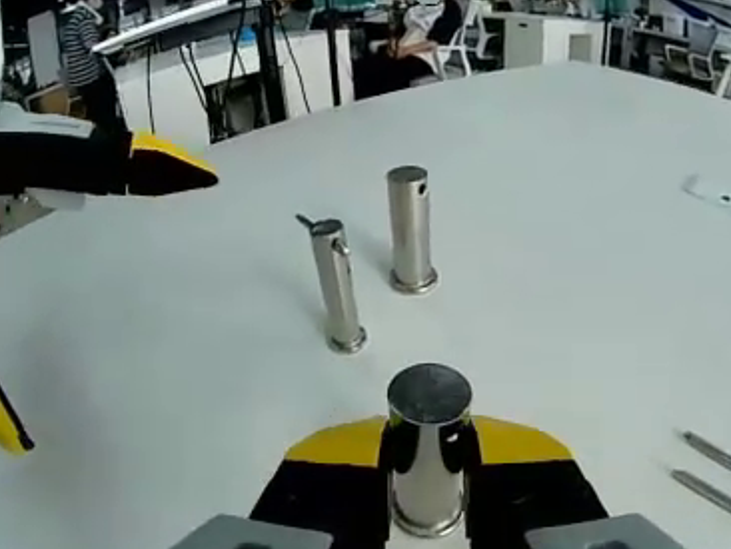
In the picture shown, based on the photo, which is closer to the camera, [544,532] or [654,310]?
[544,532]

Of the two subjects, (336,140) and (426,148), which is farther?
(336,140)

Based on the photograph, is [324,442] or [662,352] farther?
[662,352]

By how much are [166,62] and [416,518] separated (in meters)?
2.132

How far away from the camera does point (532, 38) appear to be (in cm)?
276.2

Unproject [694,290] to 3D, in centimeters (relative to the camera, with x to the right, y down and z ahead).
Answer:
(18.9, 1.4, 19.2)

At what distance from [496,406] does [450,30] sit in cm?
257.9

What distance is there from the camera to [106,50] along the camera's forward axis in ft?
1.287

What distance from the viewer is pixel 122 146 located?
0.167 m

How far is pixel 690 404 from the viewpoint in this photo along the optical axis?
0.452ft

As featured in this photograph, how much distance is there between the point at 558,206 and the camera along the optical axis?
0.926 feet

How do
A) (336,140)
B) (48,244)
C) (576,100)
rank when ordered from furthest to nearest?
1. (576,100)
2. (336,140)
3. (48,244)

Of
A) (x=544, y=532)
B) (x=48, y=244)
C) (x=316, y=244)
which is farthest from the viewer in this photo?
(x=48, y=244)

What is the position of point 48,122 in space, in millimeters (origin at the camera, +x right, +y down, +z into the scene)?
(-153, -66, 149)

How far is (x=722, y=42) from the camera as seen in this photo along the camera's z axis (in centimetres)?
273.3

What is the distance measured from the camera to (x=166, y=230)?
313 mm

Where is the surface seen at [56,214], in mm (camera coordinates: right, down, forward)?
(-345, -55, 375)

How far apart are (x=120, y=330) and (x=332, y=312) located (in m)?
0.137

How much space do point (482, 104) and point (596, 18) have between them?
402.6 cm

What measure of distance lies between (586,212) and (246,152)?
0.347 meters

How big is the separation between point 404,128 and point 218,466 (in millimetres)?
398

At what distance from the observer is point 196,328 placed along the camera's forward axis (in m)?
0.218

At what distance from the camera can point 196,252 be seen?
28.1cm
